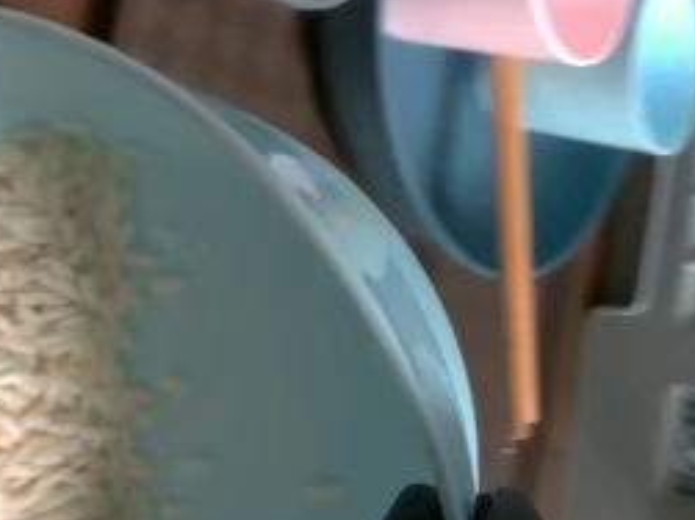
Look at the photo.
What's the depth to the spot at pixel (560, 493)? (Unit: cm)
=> ~52.2 cm
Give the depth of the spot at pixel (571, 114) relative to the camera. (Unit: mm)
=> ~363 mm
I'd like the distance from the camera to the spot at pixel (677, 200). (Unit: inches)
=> ~19.5 in
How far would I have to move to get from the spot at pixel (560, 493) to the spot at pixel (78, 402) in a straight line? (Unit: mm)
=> ~437 mm
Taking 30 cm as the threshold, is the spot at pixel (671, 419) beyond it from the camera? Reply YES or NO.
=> YES
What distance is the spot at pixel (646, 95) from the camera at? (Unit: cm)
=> ~38.7 cm
